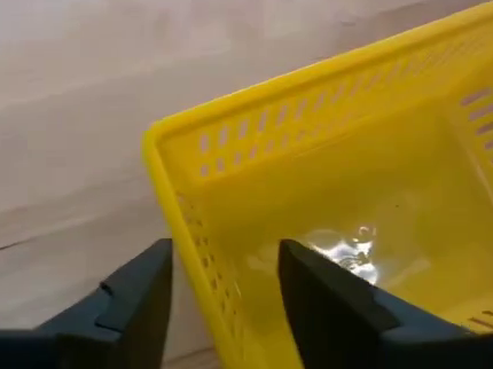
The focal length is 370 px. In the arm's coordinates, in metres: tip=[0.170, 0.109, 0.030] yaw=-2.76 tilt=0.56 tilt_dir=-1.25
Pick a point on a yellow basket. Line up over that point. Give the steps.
Yellow basket: at (380, 157)
Going straight down, the gripper lands at: (220, 261)
Offset right in the image ~ 0.073 m
Offset up in the image ~ 0.046 m
Image right, in the arm's axes = (cos(yaw), sin(yaw)) = (cos(-2.76), sin(-2.76)) = (-0.928, -0.372)
Image up, in the arm's axes = (-sin(yaw), cos(yaw)) = (0.372, -0.928)
Move = offset right * image right + offset up * image up = 0.073 * (-0.928, -0.372) + 0.046 * (0.372, -0.928) = (-0.051, -0.070) m
New position = tip + move = (0.170, 0.109) + (-0.051, -0.070) = (0.119, 0.039) m
Distance to move = sqrt((-0.051)**2 + (-0.070)**2) = 0.087 m
Already lined up (within 0.02 m)? 0.087 >= 0.02, so no
